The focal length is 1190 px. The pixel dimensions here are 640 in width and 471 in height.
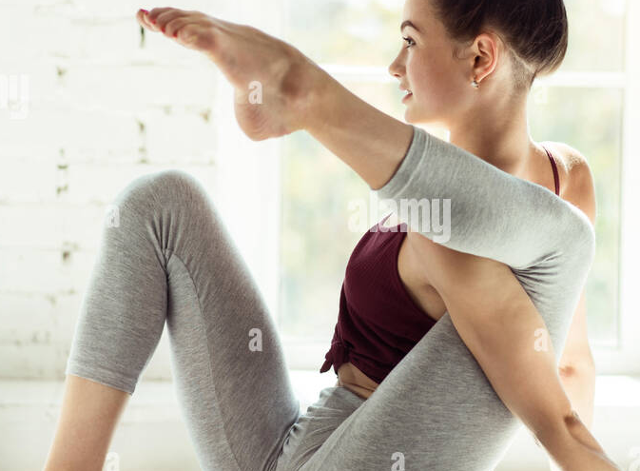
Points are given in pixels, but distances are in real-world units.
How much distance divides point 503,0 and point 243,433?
0.74 meters

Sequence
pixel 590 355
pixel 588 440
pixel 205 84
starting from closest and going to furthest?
pixel 588 440 < pixel 590 355 < pixel 205 84

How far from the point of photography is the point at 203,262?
1771 millimetres

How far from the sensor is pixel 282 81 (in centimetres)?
135

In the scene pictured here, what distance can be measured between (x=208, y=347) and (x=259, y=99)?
21.2 inches

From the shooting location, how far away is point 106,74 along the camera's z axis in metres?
2.84

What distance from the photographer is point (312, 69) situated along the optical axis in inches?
54.0

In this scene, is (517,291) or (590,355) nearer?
(517,291)

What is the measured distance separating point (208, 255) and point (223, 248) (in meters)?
0.03

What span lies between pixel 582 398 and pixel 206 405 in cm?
68

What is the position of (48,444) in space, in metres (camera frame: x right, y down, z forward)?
(-0.59, 0.45, 2.62)

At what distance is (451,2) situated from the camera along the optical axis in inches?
66.2

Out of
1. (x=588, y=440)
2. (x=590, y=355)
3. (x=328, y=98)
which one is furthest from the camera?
(x=590, y=355)

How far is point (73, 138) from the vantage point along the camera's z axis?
2841mm

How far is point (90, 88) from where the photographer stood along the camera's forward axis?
284 cm

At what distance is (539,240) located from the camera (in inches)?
60.3

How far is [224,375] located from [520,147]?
55 centimetres

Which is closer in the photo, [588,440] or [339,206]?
[588,440]

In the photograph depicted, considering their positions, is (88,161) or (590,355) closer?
(590,355)

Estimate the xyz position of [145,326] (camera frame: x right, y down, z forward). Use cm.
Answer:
(-25, 13, 176)

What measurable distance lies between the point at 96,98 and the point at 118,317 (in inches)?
47.3

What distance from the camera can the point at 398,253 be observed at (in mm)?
1688

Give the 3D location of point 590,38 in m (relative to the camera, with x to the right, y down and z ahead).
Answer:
(0.68, -0.50, 2.99)
